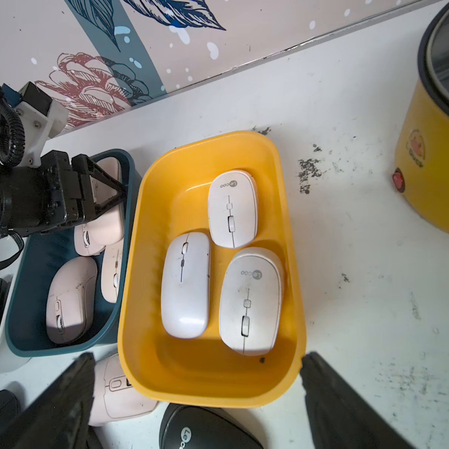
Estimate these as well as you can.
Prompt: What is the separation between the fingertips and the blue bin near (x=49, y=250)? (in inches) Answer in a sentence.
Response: The blue bin near (x=49, y=250) lies roughly 13.4 in from the fingertips.

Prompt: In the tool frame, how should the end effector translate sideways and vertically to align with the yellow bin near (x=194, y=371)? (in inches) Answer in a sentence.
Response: It's 0.2 in to the left and 6.0 in down in the gripper's frame.

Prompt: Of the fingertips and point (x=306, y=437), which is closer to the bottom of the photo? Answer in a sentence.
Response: Point (x=306, y=437) is closer to the bottom edge than the fingertips.

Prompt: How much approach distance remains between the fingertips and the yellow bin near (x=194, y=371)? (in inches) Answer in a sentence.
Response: In the pointing direction, the distance still to close between the jaws and the yellow bin near (x=194, y=371) is 4.0 in.

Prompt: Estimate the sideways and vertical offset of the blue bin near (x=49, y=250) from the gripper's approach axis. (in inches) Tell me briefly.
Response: Go 8.5 in to the left and 4.2 in down.

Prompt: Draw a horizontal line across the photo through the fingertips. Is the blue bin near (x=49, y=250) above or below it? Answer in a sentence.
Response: In the photo, the blue bin near (x=49, y=250) is above the fingertips.

